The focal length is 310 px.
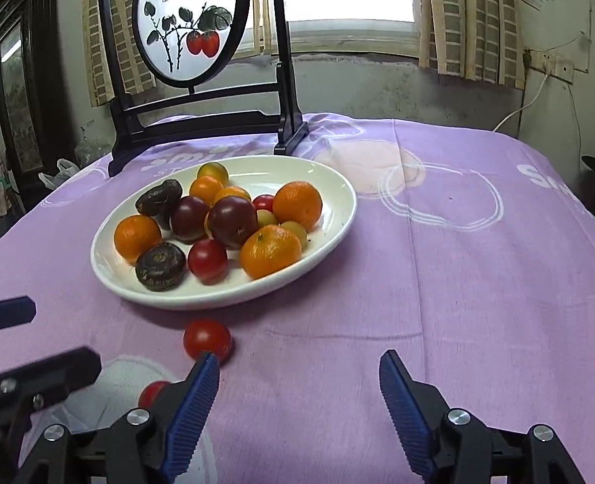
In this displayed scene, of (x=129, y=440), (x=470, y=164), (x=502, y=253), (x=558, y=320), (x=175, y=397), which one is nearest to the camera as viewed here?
(x=129, y=440)

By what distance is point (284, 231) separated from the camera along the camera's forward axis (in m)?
0.21

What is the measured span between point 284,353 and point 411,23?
3.604 feet

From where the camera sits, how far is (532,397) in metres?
0.13

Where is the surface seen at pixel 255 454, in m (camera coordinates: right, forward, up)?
(-0.023, 0.133, -0.110)

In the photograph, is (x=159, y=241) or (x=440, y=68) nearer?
(x=159, y=241)

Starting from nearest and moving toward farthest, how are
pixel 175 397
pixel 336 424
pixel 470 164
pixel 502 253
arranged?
pixel 175 397, pixel 336 424, pixel 502 253, pixel 470 164

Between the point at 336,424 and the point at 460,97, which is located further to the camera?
the point at 460,97

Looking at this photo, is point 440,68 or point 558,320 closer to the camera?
point 558,320

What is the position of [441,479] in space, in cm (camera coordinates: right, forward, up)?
(3.6, 5.4, -5.8)

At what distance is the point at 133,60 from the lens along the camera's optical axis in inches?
37.08

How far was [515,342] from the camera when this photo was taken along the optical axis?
0.17m

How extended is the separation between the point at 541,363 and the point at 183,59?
602mm

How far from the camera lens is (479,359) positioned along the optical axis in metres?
0.16

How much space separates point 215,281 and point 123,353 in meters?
0.09

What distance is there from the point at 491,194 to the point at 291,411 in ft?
1.04

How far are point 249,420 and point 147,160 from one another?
527mm

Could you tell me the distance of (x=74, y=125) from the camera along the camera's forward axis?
4.140 feet

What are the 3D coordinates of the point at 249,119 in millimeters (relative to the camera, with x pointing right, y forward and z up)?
(-79, 481, 203)

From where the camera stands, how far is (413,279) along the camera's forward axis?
22.6cm

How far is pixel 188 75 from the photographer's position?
1.476ft

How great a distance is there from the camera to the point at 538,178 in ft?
1.11

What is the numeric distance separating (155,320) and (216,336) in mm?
70
